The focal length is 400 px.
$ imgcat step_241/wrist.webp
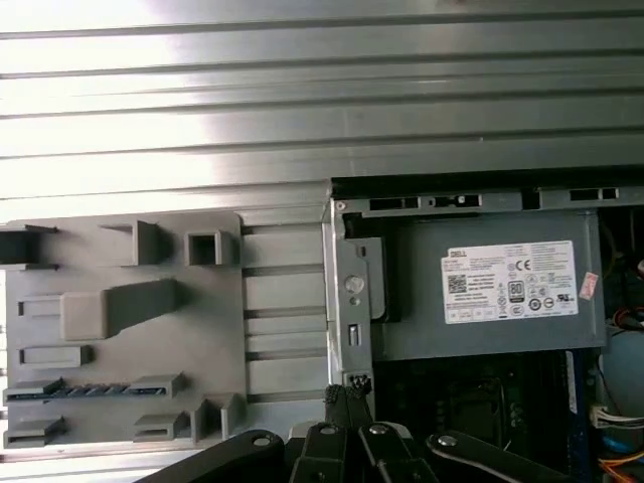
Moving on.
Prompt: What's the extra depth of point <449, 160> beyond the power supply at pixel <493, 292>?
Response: 15.9 centimetres

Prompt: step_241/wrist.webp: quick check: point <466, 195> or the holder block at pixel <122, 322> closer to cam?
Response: point <466, 195>

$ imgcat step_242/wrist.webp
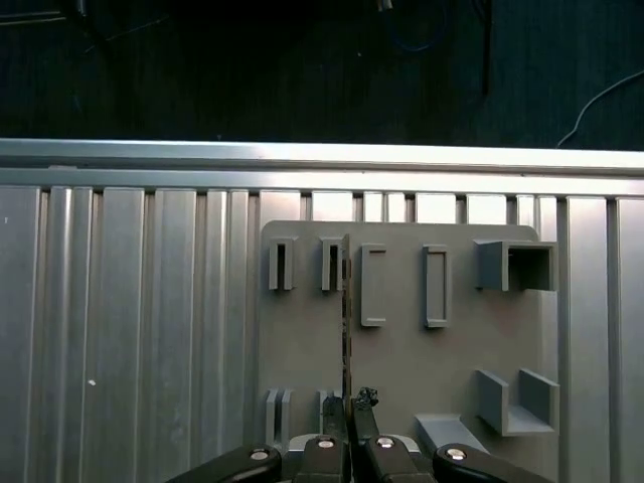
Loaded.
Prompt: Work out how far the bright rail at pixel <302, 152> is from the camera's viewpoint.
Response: 30.1 centimetres

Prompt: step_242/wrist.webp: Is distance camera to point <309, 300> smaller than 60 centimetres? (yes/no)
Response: yes

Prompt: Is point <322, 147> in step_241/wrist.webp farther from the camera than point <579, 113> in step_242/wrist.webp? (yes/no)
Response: no

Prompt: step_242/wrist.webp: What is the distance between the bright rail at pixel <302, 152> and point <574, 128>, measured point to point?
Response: 119.7 centimetres

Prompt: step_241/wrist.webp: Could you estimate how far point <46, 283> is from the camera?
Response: 36.5 centimetres

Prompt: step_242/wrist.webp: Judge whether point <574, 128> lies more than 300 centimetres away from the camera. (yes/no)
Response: no

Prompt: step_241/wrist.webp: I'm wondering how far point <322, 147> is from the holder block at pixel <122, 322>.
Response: 23.2 centimetres

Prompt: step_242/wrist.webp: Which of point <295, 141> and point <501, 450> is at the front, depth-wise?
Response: point <501, 450>

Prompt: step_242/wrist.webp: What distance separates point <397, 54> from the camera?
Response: 116.1 centimetres

